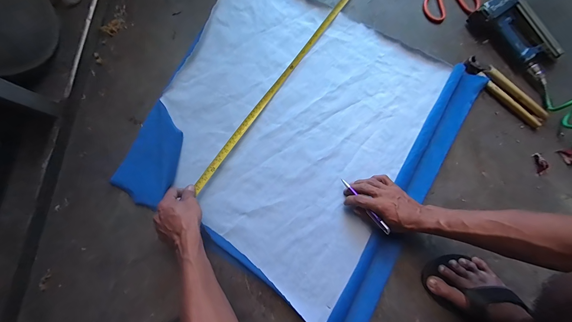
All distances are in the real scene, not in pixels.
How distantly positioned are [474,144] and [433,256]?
271mm

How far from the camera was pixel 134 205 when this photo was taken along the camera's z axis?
1.819 feet

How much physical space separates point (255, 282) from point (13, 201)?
53.0cm

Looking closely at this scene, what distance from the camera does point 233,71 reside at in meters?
0.604

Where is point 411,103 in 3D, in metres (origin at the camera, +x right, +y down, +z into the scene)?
(0.300, -0.138, 0.596)

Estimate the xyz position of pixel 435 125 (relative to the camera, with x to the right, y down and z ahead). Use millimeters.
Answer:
(347, -81, 580)

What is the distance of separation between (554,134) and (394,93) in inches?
14.73

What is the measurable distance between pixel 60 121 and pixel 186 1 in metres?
0.412

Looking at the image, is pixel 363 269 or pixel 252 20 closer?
pixel 363 269

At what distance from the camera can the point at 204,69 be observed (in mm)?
600

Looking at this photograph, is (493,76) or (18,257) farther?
(493,76)

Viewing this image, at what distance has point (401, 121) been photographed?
0.584m

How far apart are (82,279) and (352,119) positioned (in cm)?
67.8

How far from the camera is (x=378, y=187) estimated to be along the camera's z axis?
0.510 meters

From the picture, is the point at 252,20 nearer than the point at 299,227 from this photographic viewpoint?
No

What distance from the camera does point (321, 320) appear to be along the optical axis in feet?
1.679

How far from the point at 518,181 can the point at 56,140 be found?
3.390 ft

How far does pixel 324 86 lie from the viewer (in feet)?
1.961

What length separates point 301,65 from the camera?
604 mm

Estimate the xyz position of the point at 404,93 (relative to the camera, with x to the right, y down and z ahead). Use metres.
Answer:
(0.283, -0.162, 0.598)

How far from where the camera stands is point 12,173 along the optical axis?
519mm
